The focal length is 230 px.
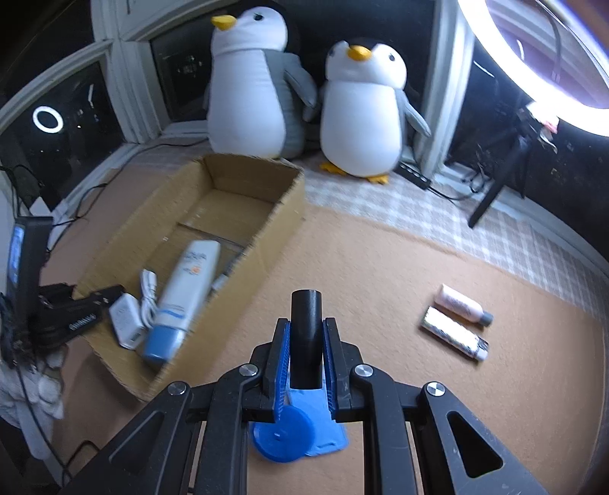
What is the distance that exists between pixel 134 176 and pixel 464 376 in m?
0.655

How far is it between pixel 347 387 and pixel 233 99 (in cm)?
36.0

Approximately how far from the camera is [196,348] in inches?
5.88

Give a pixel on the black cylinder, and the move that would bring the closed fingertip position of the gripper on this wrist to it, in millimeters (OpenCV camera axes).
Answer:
(306, 324), offset (0, -6, -12)

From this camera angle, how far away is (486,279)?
0.737 feet

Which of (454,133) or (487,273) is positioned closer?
(487,273)

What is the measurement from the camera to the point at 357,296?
224 mm

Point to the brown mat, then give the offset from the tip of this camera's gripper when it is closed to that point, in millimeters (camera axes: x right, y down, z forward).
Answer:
(380, 266), offset (79, -34, 112)

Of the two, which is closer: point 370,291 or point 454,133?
point 370,291

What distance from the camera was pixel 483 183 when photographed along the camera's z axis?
0.853 ft

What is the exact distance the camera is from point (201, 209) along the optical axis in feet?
0.959

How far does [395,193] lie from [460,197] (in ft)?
0.399

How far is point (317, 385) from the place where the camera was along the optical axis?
0.356ft

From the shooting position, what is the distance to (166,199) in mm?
256

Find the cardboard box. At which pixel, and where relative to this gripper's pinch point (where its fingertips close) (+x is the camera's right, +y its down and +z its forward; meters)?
[266,243], offset (-0.035, -0.054, 0.072)

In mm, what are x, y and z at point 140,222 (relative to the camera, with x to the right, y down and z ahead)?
(-198, -50, 229)

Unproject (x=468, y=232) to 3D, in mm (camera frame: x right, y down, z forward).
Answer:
(229, -44, 270)

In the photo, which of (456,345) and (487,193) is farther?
(487,193)

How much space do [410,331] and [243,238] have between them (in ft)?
0.661

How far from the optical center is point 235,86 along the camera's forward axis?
25.2cm
